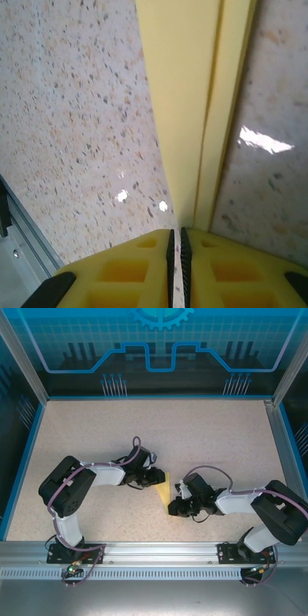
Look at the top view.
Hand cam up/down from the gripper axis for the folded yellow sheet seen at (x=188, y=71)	up
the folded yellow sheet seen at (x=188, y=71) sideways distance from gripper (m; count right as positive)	0.002
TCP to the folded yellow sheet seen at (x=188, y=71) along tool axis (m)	0.007
